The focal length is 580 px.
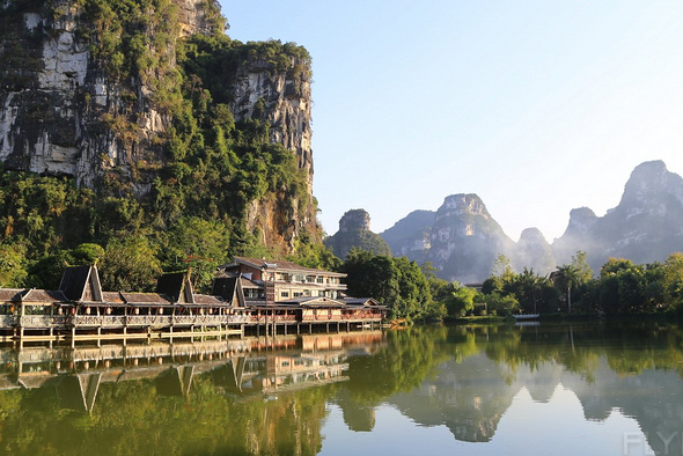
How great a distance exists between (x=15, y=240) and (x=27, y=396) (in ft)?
138

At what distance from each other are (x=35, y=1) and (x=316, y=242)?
44.4 meters

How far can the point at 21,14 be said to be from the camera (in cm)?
6225

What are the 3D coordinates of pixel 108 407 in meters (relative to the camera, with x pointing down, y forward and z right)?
(4.62, 14.82, -6.00)

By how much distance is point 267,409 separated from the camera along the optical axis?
50.4ft

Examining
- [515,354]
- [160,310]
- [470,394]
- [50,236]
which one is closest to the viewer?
[470,394]

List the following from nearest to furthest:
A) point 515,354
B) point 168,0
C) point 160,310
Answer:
point 515,354, point 160,310, point 168,0

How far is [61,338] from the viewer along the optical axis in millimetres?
31526

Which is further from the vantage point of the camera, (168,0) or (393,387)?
(168,0)

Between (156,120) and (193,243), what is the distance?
1871cm

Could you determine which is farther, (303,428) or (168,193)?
(168,193)

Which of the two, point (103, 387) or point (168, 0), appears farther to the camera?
point (168, 0)

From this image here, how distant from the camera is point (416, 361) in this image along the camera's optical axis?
88.7 feet

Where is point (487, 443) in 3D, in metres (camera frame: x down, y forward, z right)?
(4.32, 11.98, 2.92)

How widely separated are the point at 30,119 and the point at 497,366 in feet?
180

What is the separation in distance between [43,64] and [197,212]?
23.3m

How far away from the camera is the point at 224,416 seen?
14263 millimetres

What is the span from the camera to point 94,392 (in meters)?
17.2

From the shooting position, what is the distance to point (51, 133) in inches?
2351

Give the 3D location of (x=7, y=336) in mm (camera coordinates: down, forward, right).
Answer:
(5653, 29702, -17448)

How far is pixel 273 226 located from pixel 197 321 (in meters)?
36.7

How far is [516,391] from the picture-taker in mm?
18211

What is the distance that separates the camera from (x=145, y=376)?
2103 cm
